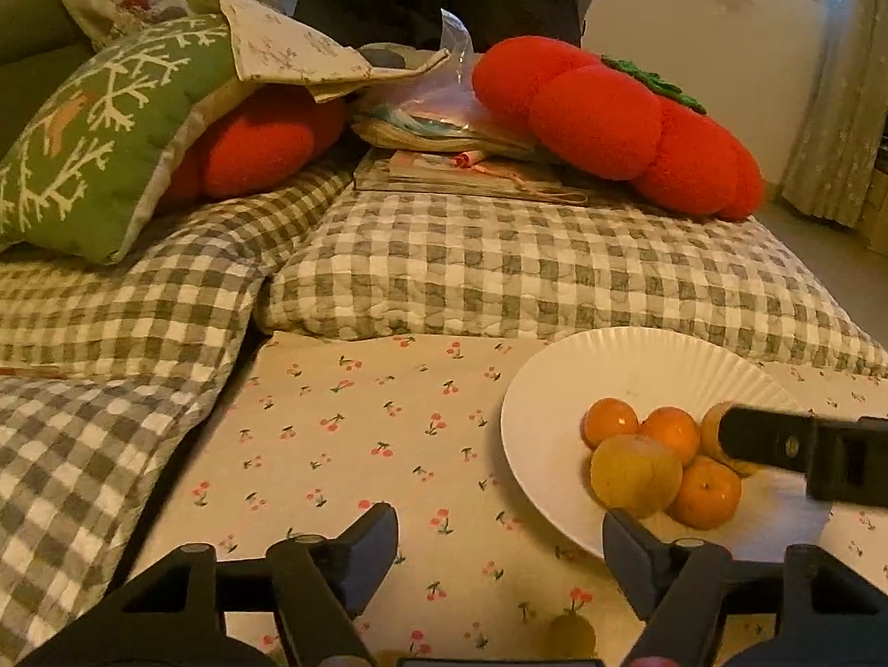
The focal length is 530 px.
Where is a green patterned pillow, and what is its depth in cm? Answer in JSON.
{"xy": [84, 176], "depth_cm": 30.5}
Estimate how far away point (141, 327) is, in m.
0.324
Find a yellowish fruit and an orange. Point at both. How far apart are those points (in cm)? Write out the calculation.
Yellowish fruit: at (635, 475), depth: about 26.2 cm
Orange: at (705, 503), depth: about 26.4 cm
Difference in the image plane: about 4.5 cm
Depth difference = 26.4 - 26.2 = 0.2 cm
Total distance = sqrt(difference in the image plane^2 + depth difference^2) = sqrt(4.5^2 + 0.2^2) = 4.5 cm
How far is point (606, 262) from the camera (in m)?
0.423
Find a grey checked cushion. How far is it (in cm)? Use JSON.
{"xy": [384, 265], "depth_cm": 39.6}
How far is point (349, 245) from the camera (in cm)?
40.4
